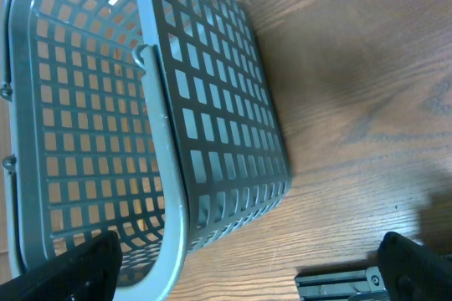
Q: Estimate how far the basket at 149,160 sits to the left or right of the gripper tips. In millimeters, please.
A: 155mm to the left.
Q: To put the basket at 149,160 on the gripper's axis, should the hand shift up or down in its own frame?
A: Down.
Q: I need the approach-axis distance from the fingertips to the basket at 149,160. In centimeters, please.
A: 30.8cm.
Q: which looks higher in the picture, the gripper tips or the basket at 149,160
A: The basket at 149,160.
